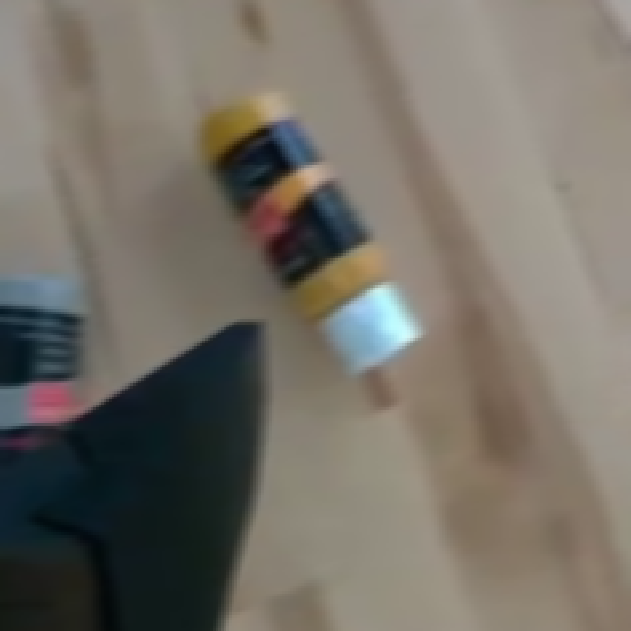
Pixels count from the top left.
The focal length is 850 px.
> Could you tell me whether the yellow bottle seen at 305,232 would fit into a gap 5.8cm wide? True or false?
True
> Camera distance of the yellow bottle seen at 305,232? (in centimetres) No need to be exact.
The depth is 27cm.
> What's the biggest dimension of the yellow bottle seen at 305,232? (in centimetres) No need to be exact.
10cm or so.
